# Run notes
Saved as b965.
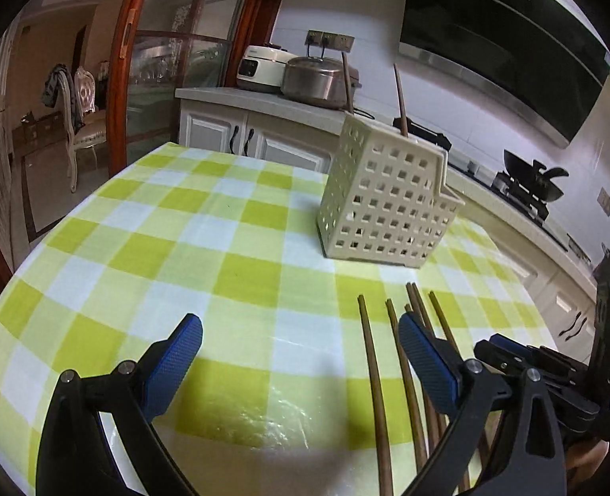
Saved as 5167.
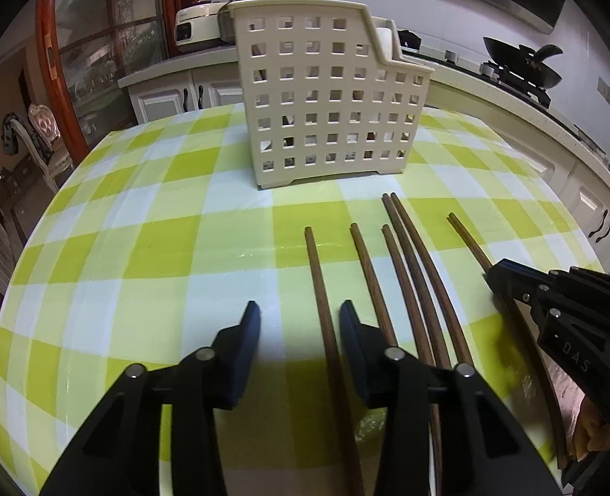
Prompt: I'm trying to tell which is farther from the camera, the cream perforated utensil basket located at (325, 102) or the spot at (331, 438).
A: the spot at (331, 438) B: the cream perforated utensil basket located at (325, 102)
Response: B: the cream perforated utensil basket located at (325, 102)

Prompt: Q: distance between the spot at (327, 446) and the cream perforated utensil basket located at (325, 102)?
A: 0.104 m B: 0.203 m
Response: B: 0.203 m

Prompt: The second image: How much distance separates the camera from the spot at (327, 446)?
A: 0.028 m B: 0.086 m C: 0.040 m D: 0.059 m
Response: B: 0.086 m

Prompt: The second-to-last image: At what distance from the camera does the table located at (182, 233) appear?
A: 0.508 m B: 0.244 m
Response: B: 0.244 m

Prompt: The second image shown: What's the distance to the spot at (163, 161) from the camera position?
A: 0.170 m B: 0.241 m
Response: B: 0.241 m

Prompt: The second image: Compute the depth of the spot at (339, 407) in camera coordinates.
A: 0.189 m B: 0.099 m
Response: B: 0.099 m

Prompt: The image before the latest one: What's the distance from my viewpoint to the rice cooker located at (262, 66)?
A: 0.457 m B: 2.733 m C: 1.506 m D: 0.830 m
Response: D: 0.830 m

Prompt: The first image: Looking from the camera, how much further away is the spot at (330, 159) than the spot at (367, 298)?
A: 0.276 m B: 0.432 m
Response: B: 0.432 m

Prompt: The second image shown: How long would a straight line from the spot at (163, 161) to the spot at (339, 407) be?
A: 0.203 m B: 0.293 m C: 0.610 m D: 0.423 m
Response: B: 0.293 m

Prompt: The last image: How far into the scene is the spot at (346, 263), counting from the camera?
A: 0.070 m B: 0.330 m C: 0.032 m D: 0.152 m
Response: D: 0.152 m

